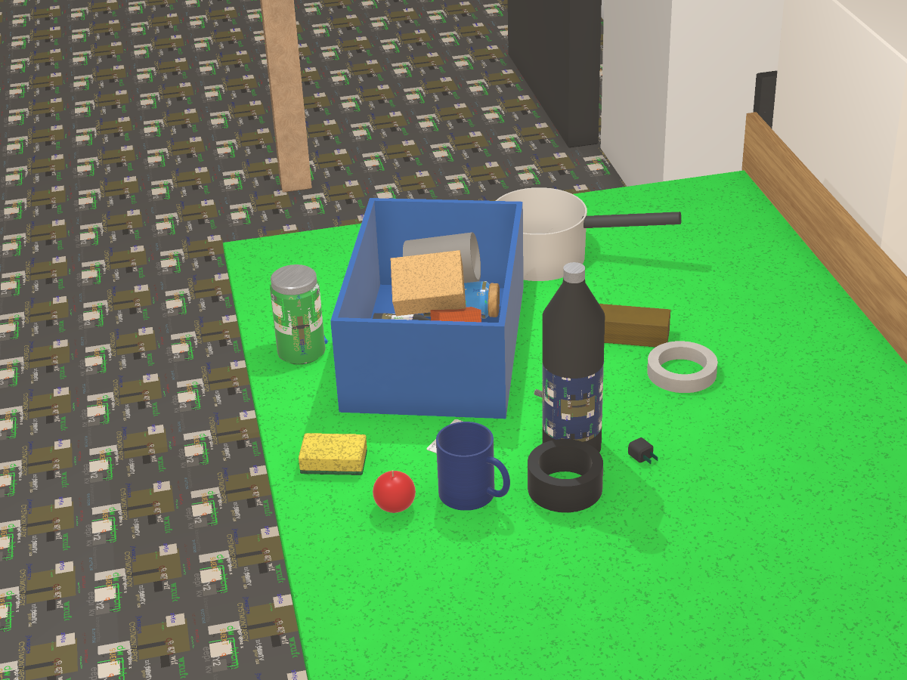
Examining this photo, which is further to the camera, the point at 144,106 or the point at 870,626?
the point at 144,106

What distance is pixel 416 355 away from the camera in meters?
2.278

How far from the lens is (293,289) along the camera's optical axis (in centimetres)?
238.2

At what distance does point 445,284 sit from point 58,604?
115.1cm

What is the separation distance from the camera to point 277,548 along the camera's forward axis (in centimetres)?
309.4

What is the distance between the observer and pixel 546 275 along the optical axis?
8.690 feet

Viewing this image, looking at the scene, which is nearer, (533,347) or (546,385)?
(546,385)

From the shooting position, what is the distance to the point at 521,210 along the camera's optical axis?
8.298ft

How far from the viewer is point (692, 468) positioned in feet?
7.262

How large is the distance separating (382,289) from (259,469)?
2.689 feet

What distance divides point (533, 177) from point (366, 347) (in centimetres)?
218.9

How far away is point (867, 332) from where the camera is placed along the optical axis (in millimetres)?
2489

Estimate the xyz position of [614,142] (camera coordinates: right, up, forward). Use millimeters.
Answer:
(465, 569, 4366)

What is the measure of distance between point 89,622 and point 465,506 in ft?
3.646

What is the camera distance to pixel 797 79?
3.261 metres

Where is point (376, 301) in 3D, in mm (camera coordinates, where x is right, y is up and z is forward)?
(-132, 66, 2610)

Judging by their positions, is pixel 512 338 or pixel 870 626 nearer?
pixel 870 626

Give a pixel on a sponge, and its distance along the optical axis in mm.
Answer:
(332, 454), 2217 mm
